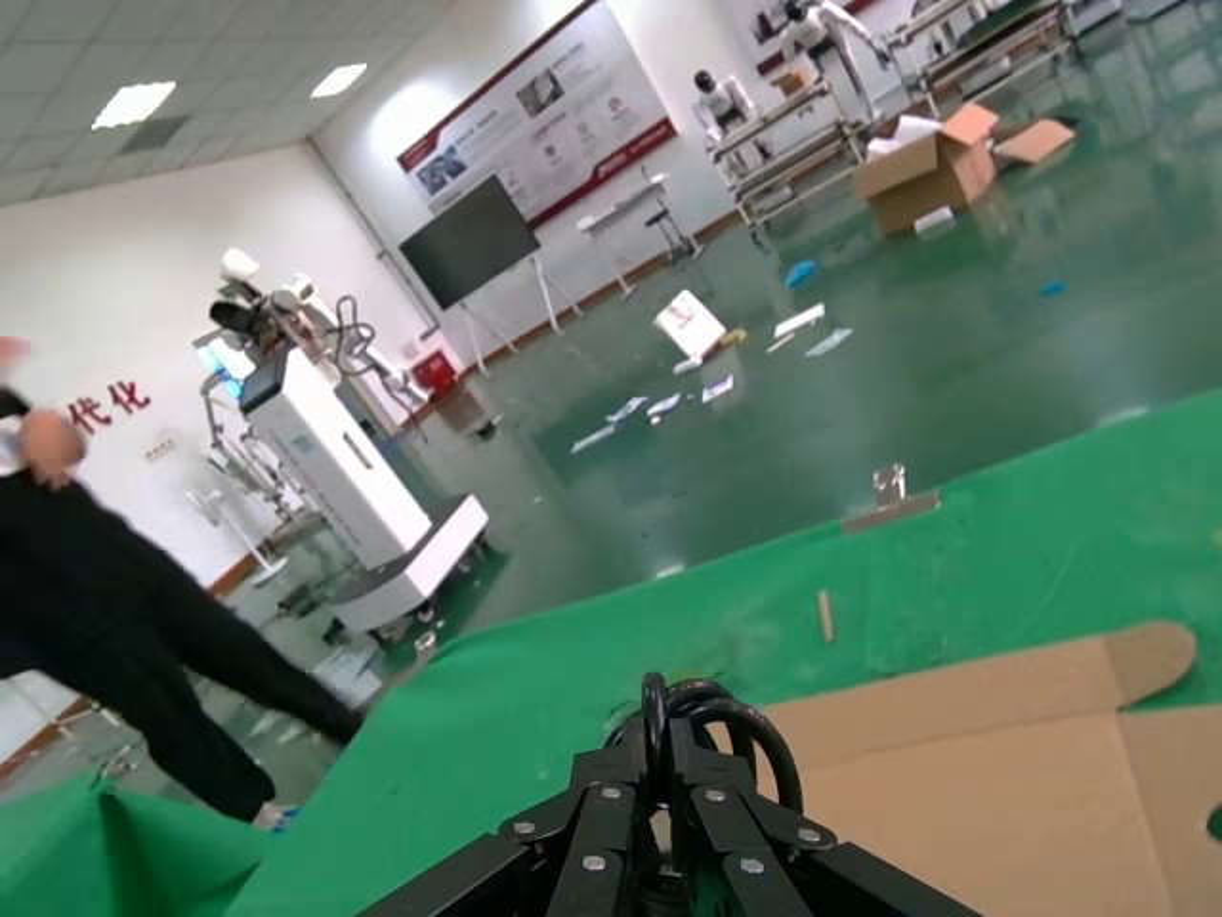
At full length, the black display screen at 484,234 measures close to 1285 mm.
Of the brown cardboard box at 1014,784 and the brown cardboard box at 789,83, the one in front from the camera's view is the brown cardboard box at 1014,784.
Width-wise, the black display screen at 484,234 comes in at 797 mm.
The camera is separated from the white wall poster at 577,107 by 7028 mm.
